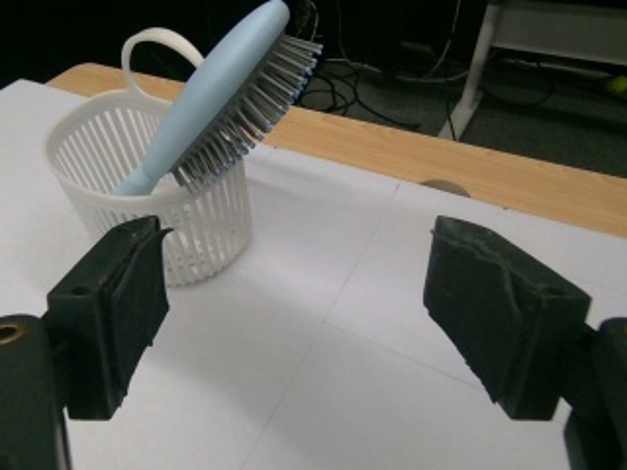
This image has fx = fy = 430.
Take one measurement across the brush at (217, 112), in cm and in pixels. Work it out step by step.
Physical span ≈ 4.0 cm
Opposite edges: (185, 86), (253, 142)
Span in pixels = √((253 - 185)² + (142 - 86)²) = 88 px
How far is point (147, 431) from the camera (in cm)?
23.4
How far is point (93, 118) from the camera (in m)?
0.315
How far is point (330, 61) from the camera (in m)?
1.890
